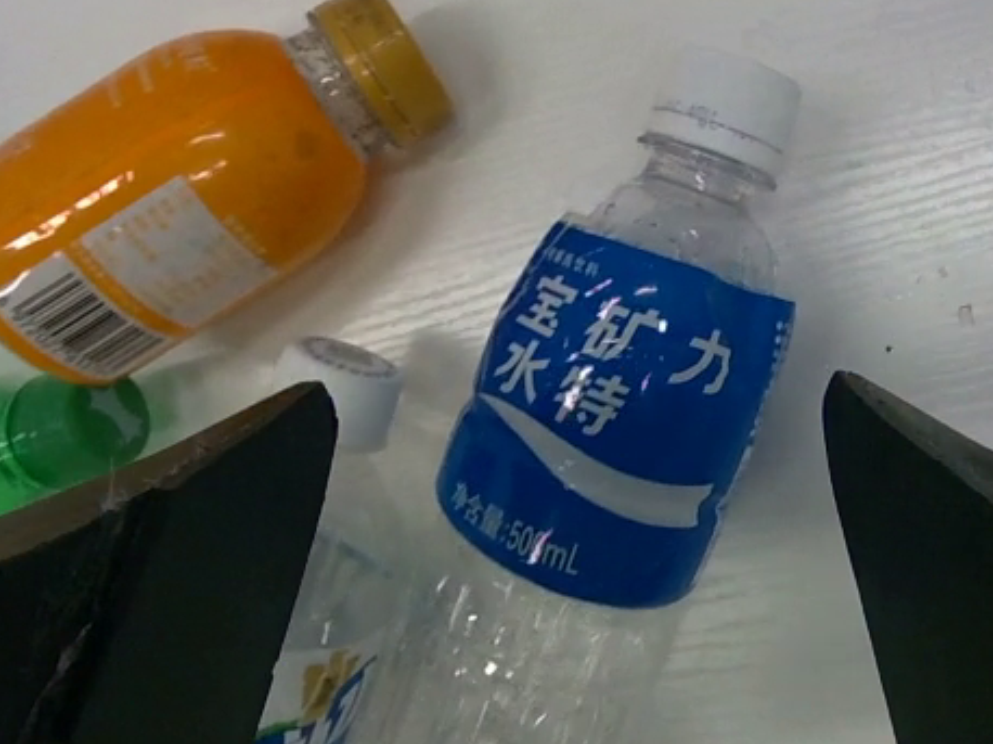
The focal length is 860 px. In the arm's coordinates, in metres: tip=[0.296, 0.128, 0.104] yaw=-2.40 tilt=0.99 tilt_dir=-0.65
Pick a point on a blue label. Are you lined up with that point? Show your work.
Blue label: pixel (605, 430)
Where the gripper would land if lowered vertically: (602, 398)
Error right in the picture ≈ 0.000 m
Error up in the picture ≈ -0.006 m
Picture right, in the arm's axes = (cos(yaw), sin(yaw)) = (cos(-2.40), sin(-2.40)) = (-0.737, -0.675)
Picture up, in the arm's axes = (-sin(yaw), cos(yaw)) = (0.675, -0.737)
Move = error right × picture right + error up × picture up = 0.000 × (-0.737, -0.675) + (-0.006) × (0.675, -0.737) = (-0.004, 0.004) m
Target = tip + move = (0.296, 0.128) + (-0.004, 0.004) = (0.292, 0.132) m
Length of the move = √((-0.004)² + 0.004²) = 0.006 m
Lined up (within 0.02 m)? 0.006 < 0.02, so yes
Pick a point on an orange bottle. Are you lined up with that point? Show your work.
Orange bottle: pixel (209, 165)
Where the gripper would land if lowered vertically: (602, 398)
Error right in the picture ≈ -0.091 m
Error up in the picture ≈ 0.053 m
Picture right, in the arm's axes = (cos(yaw), sin(yaw)) = (cos(-2.40), sin(-2.40)) = (-0.737, -0.675)
Picture up, in the arm's axes = (-sin(yaw), cos(yaw)) = (0.675, -0.737)
Move = error right × picture right + error up × picture up = -0.091 × (-0.737, -0.675) + 0.053 × (0.675, -0.737) = (0.103, 0.022) m
Target = tip + move = (0.296, 0.128) + (0.103, 0.022) = (0.399, 0.150) m
Length of the move = √(0.103² + 0.022²) = 0.105 m
Lined up (within 0.02 m)? 0.105 ≥ 0.02, so no
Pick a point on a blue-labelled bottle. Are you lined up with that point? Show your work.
Blue-labelled bottle: pixel (634, 354)
Where the gripper would land if lowered vertically: (602, 398)
Error right in the picture ≈ 0.006 m
Error up in the picture ≈ 0.008 m
Picture right, in the arm's axes = (cos(yaw), sin(yaw)) = (cos(-2.40), sin(-2.40)) = (-0.737, -0.675)
Picture up, in the arm's axes = (-sin(yaw), cos(yaw)) = (0.675, -0.737)
Move = error right × picture right + error up × picture up = 0.006 × (-0.737, -0.675) + 0.008 × (0.675, -0.737) = (0.001, -0.010) m
Target = tip + move = (0.296, 0.128) + (0.001, -0.010) = (0.297, 0.118) m
Length of the move = √(0.001² + (-0.010)²) = 0.010 m
Lined up (within 0.02 m)? 0.010 < 0.02, so yes
